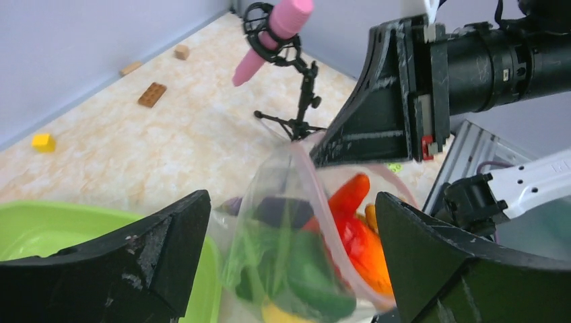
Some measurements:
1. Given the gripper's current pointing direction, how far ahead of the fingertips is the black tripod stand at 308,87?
31.4 cm
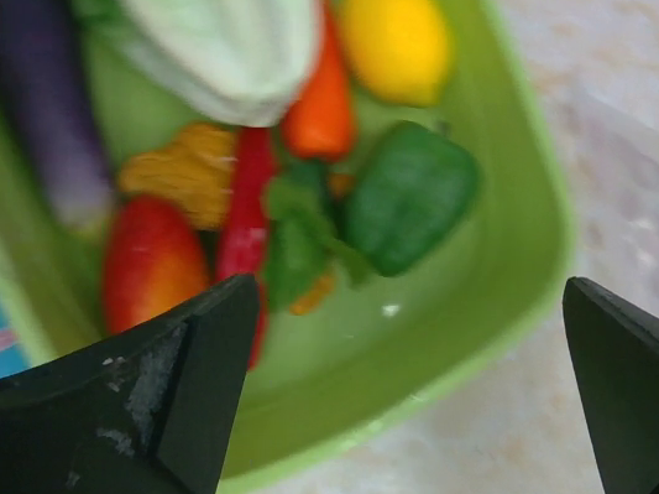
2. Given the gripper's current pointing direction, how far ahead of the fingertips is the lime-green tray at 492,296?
10.0 cm
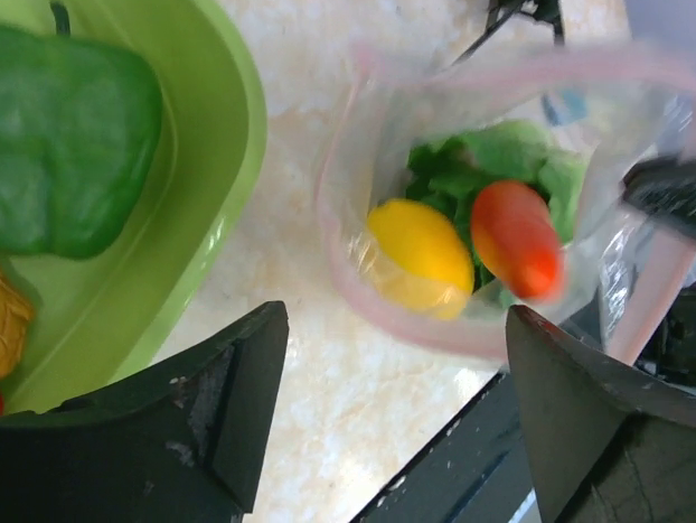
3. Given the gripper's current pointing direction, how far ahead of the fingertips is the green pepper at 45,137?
6.1 cm
